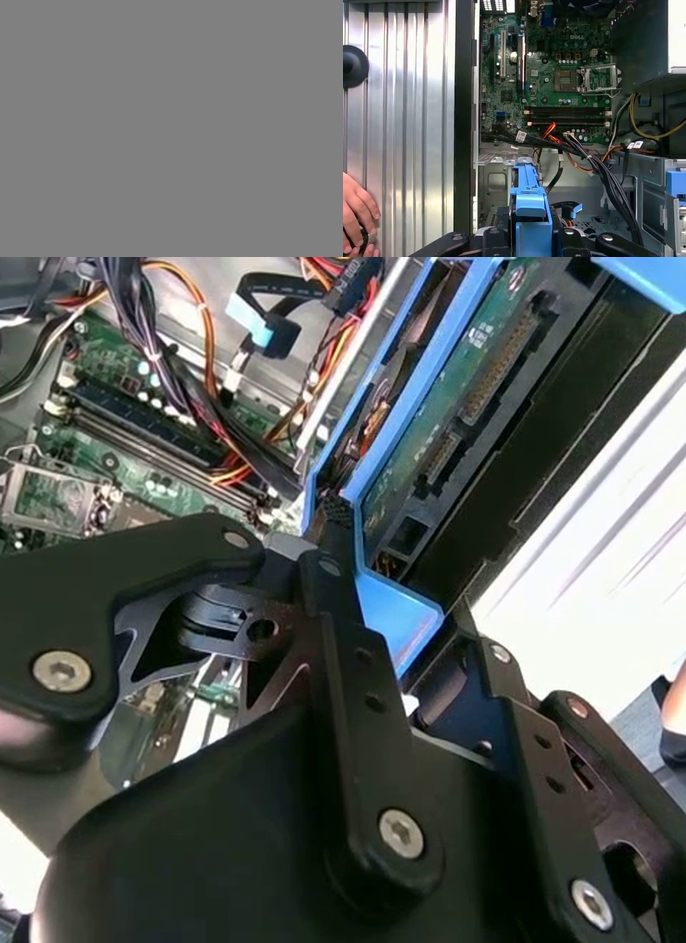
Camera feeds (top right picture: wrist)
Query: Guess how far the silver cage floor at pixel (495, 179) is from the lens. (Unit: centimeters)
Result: 41.2 cm
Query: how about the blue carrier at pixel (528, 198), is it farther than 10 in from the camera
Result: no
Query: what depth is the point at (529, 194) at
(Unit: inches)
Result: 5.5 in
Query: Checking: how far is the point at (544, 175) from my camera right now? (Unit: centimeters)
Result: 41.6 cm
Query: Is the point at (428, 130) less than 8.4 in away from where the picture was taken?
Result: no
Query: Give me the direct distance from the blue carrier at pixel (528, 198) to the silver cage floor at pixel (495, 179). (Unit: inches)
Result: 11.5 in
